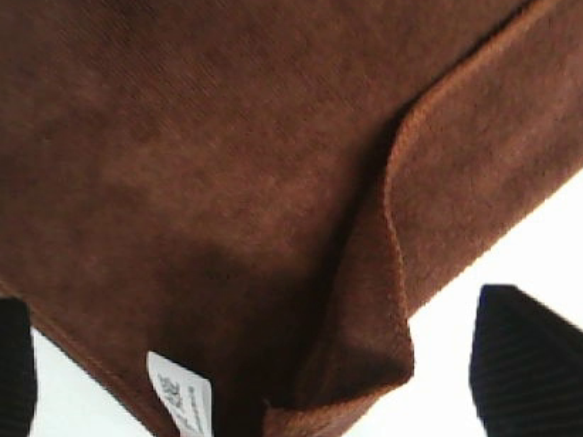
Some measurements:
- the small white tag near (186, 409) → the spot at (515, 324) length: 12.7 cm
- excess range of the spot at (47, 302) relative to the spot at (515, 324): 9.6 cm
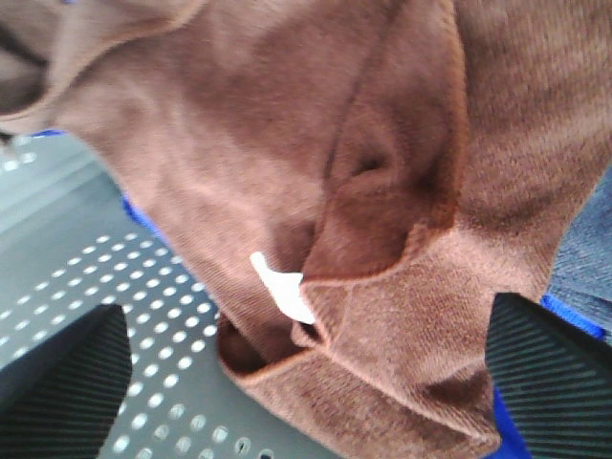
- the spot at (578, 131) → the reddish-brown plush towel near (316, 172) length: 8.1 cm
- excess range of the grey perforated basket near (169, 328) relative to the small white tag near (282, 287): 6.0 cm
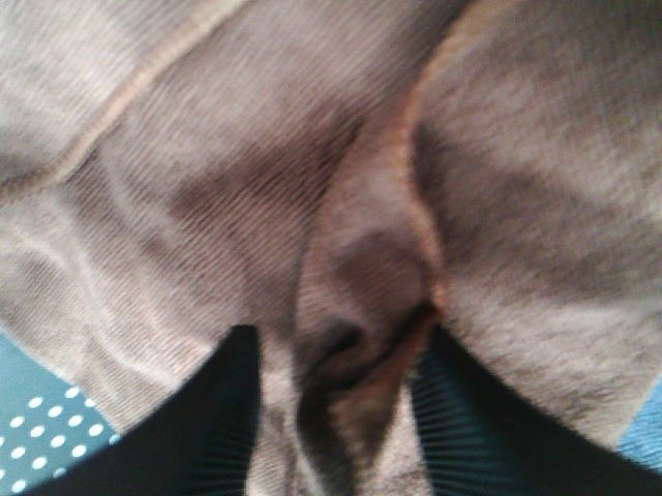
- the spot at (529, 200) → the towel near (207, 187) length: 7.1 cm
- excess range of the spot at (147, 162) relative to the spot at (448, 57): 3.4 cm
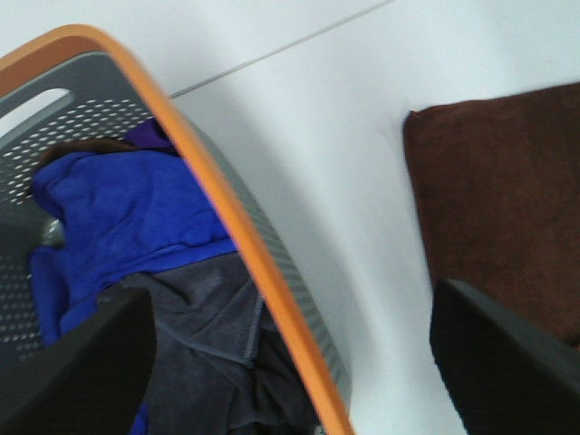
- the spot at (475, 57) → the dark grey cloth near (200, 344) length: 37.8 cm
